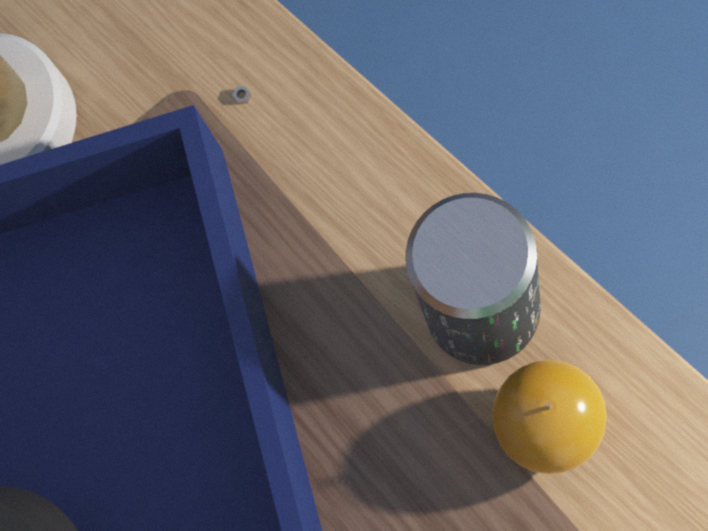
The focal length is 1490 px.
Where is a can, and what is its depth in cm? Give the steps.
Location: (475, 277)
Edges: (419, 301), (537, 255)
Apparent span = √((537 − 419)² + (301 − 255)²) = 127 px
True span ≈ 6.3 cm
Depth = focal length × true span / apparent span = 1490 × 6.3 / 127 = 73.9 cm
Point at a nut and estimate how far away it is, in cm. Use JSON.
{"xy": [238, 92], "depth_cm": 91.8}
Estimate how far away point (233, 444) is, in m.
0.856
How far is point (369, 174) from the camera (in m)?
0.894
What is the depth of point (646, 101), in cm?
155.1
